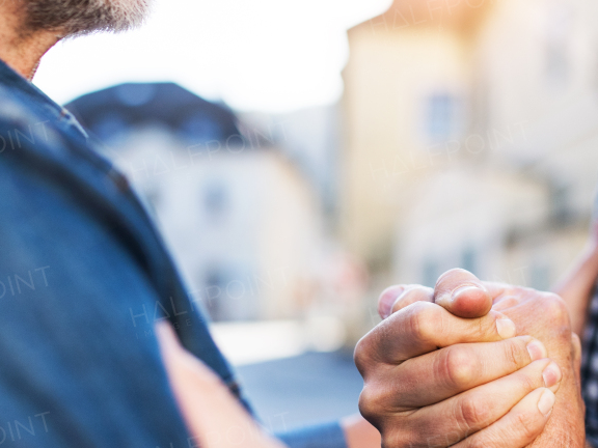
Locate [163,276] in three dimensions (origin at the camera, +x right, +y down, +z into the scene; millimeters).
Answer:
(-156, 62, 944)

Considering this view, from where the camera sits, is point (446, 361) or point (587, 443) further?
point (587, 443)

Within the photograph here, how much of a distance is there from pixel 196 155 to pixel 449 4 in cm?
1770

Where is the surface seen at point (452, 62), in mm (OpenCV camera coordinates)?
(4296, -4500, 22150)

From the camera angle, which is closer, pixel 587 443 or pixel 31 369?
pixel 31 369

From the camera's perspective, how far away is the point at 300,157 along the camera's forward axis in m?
37.3

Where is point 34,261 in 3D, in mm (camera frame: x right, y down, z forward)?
(-233, 34, 729)

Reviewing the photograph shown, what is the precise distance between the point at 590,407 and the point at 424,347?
0.81 m

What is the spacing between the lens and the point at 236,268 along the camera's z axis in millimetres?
36801

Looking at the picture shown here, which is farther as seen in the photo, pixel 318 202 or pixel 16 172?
pixel 318 202

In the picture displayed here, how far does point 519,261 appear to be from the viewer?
15.4 meters

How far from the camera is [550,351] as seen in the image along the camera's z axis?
1.68 m

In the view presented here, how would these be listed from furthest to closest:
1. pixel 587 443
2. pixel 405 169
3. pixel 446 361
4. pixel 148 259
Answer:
pixel 405 169 → pixel 587 443 → pixel 446 361 → pixel 148 259

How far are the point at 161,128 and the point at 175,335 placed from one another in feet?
114

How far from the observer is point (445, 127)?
73.1 ft

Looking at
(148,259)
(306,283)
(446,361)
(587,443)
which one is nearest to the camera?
(148,259)

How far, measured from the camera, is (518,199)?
15902mm

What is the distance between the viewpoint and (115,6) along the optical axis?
174 cm

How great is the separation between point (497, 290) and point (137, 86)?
115 ft

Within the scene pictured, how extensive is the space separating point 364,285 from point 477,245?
25.0ft

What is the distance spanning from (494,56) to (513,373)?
18.4m

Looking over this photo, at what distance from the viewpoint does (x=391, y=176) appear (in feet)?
76.3

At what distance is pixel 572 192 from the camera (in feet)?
46.4
